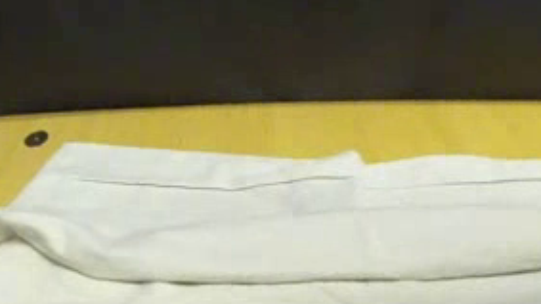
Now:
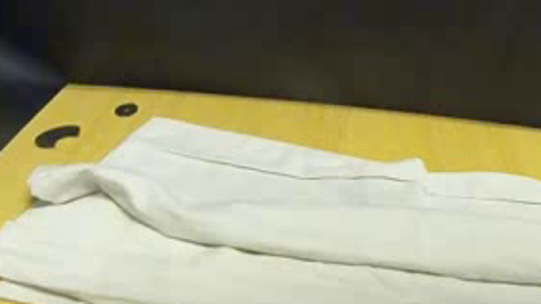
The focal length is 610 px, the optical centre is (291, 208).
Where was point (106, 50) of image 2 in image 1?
[7, 77]
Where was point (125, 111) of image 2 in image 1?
[35, 141]
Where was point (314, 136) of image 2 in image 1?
[238, 141]
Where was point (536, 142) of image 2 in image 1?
[474, 119]
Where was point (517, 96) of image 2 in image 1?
[447, 73]
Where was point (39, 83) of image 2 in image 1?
out of view
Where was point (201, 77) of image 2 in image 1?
[109, 92]
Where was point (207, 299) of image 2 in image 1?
out of view
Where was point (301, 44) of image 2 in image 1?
[209, 45]
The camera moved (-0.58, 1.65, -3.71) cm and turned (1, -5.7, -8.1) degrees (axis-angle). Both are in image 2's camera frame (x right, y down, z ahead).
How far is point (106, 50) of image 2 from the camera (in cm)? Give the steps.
Match in image 1: (7, 77)
Lens distortion: too large to triangulate
Estimated depth ≈ 56.9 cm
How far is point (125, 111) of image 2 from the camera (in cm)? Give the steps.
Match in image 1: (35, 141)
Lens distortion: too large to triangulate
Estimated depth ≈ 58.8 cm
